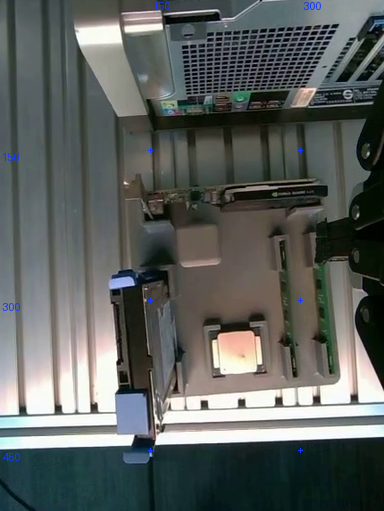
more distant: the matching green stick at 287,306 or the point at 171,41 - The matching green stick at 287,306
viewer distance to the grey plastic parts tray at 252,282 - 37.0 centimeters
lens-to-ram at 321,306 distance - 35.8 centimeters
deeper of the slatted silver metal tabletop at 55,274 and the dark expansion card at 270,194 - The slatted silver metal tabletop
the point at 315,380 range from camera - 36.6 centimeters
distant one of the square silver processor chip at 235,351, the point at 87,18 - The square silver processor chip at 235,351
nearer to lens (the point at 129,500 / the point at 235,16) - The point at 235,16
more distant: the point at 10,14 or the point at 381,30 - The point at 10,14
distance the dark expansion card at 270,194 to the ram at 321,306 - 13.5 centimeters
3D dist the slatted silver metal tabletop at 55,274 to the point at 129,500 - 120.0 centimeters
